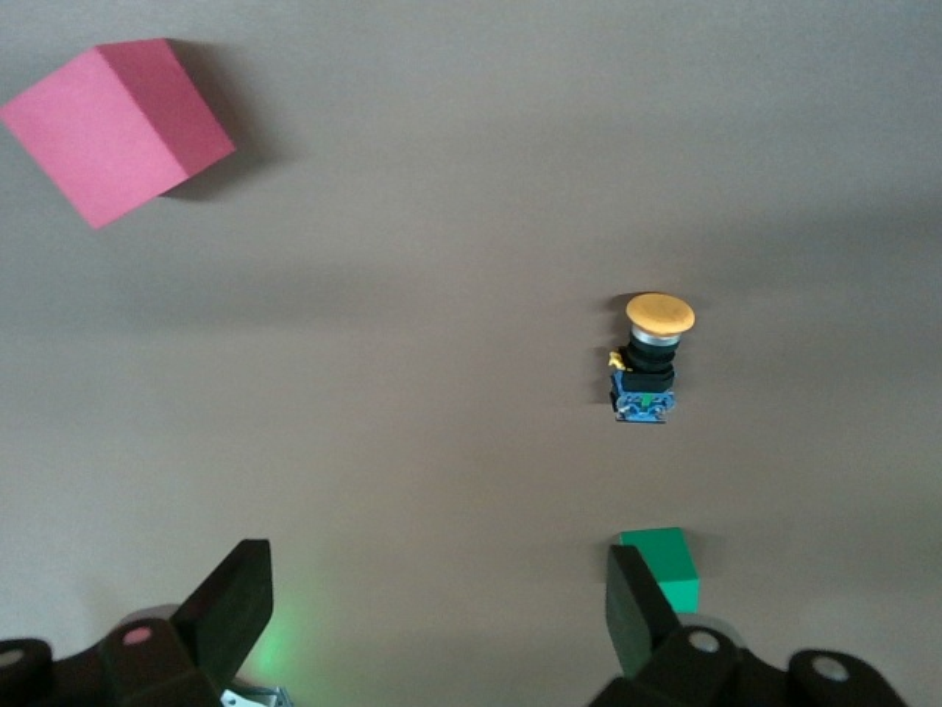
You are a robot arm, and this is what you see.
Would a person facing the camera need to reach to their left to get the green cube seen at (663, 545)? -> Yes
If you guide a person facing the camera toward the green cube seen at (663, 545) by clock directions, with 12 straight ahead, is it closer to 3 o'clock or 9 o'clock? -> 9 o'clock
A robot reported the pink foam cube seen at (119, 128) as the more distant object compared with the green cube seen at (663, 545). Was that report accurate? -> No
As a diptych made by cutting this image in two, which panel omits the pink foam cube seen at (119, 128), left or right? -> Right
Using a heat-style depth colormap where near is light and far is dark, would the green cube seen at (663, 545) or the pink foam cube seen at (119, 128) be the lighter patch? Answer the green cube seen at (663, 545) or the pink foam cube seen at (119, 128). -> The pink foam cube
